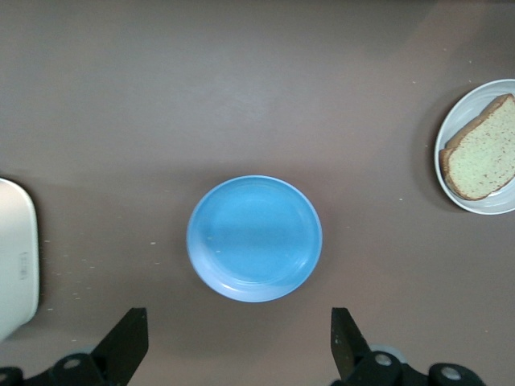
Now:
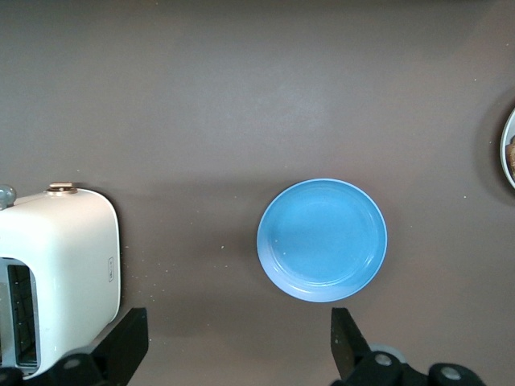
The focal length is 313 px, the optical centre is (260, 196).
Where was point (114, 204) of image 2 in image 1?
[32, 194]
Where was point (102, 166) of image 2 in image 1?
[18, 152]
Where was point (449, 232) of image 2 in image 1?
[384, 233]
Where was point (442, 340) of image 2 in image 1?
[375, 339]
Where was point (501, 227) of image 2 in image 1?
[433, 230]
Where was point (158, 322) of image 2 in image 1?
[83, 322]
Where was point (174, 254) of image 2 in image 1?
[100, 250]
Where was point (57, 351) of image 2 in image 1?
out of view
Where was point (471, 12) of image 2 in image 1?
[412, 14]
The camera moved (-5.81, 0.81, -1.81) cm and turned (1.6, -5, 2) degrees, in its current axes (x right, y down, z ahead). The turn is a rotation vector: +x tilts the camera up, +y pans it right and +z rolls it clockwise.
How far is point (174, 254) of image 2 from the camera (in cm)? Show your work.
Match in image 1: (100, 250)
Lens distortion: small
Corrected for the turn = (100, 250) rotated by (-1.6, 5, -2) degrees = (134, 262)
Parallax in x = 134 − 174 = -40 px
Pixels from centre = 134 − 260 = -126 px
Depth = (focal length × move right − pixels from centre × move ahead) / parallax = (313 × (-5.81) − (-126) × (-1.81)) / (-40) = (-1818.53 − 228.06) / (-40) = -2046.59 / (-40) = 51.2 cm
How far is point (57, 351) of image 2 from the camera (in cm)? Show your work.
Match in image 1: out of view, so can't triangulate
Depth ≈ 36.7 cm
